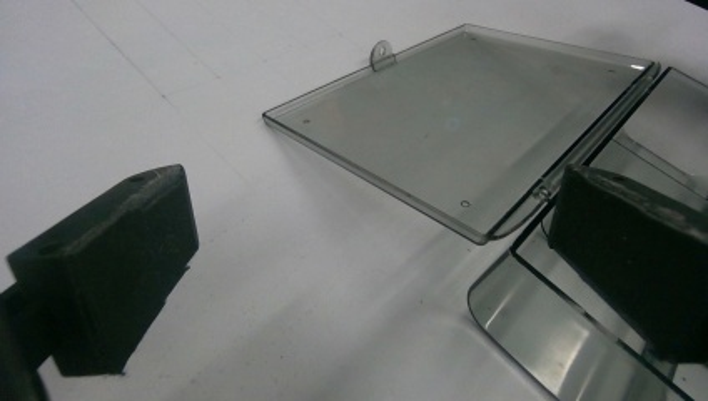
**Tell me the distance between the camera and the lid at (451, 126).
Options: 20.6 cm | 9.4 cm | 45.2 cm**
20.6 cm

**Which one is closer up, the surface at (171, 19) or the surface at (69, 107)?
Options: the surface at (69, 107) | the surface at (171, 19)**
the surface at (69, 107)

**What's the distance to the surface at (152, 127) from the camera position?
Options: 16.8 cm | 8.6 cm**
16.8 cm

